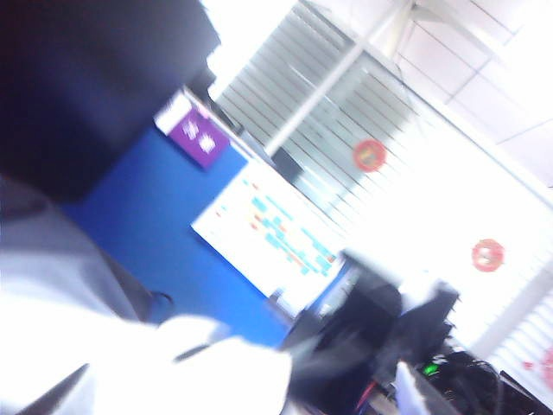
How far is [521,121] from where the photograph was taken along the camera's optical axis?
2545 mm

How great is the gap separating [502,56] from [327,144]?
3.564 feet

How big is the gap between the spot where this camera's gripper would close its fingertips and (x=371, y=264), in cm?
26.2

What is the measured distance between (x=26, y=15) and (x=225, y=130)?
0.482m

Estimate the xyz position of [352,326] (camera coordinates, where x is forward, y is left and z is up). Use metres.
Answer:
(0.321, -0.056, -0.096)

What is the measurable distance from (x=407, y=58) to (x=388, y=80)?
1.179 metres

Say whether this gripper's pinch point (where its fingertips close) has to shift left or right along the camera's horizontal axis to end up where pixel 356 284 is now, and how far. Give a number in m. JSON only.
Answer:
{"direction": "right", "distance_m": 0.073}

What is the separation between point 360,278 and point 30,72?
0.377 m

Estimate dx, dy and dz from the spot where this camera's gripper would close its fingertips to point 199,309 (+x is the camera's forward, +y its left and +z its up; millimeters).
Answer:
(717, 166, -170)

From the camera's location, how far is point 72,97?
0.460 metres

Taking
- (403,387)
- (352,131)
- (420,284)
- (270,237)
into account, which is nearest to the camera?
(403,387)

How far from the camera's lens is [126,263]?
32.22 inches

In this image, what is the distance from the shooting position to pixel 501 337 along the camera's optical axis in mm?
1821

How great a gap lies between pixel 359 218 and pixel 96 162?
1481 mm

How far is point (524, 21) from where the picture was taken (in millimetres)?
2122

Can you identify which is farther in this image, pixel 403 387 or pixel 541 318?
pixel 541 318

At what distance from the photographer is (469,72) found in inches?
100.33

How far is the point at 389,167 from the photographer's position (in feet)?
6.296

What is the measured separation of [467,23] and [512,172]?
2.747 ft

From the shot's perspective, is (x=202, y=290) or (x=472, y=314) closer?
(x=202, y=290)

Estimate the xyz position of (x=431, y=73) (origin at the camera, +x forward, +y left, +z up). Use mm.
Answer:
(2828, -1060, 972)

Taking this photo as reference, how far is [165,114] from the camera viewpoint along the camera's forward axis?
810 millimetres

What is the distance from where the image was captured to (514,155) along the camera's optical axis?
282.5cm

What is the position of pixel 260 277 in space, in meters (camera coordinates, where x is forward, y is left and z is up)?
(0.805, 0.048, -0.143)

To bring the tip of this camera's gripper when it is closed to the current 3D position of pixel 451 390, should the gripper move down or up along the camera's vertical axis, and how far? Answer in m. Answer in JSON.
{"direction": "down", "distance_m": 0.157}

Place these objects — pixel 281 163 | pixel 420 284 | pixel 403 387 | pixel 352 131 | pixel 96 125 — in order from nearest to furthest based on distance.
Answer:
pixel 403 387 < pixel 420 284 < pixel 96 125 < pixel 281 163 < pixel 352 131

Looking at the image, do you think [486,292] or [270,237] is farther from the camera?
[486,292]
